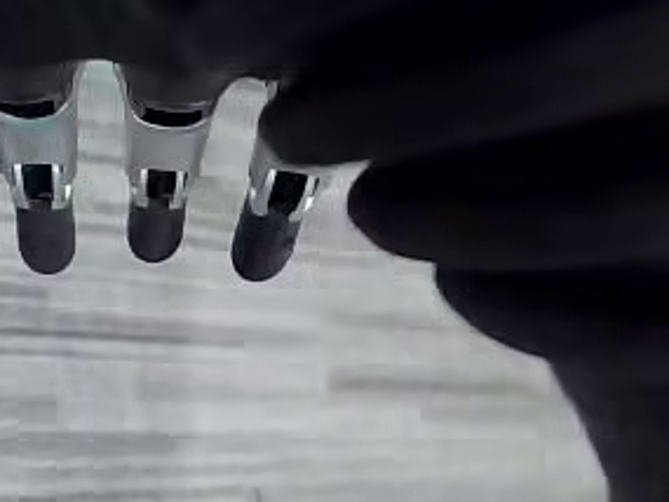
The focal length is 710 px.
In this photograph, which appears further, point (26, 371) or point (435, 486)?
point (435, 486)

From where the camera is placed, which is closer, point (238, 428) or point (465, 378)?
point (238, 428)

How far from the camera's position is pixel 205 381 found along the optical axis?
26.36 inches

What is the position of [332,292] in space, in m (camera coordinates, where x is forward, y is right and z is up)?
(0.790, -0.004, -0.046)

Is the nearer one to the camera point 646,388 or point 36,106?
point 646,388

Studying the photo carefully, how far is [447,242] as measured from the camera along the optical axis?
3.20 inches

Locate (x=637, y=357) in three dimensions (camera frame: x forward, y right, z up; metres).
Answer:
(0.074, 0.028, -0.011)

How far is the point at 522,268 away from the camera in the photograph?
0.080 meters

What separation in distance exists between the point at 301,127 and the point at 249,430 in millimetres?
644

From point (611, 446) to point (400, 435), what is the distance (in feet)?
2.428

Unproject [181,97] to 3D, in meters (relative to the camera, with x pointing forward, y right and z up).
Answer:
(0.137, -0.029, 0.029)

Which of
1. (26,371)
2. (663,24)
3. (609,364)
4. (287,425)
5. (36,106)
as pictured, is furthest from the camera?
(287,425)

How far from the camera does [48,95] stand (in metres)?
0.134

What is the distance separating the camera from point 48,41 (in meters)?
0.086

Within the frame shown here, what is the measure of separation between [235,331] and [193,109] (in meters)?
0.571

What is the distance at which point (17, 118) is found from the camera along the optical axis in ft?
0.456

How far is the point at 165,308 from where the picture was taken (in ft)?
2.168

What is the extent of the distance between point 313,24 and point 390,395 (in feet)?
2.519

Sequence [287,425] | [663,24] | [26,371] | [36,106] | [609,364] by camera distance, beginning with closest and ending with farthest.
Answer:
[663,24], [609,364], [36,106], [26,371], [287,425]

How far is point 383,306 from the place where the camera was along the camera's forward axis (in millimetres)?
832

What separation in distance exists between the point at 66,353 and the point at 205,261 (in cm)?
17.2

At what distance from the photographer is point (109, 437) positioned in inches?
23.46

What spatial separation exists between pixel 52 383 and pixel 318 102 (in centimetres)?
56.9
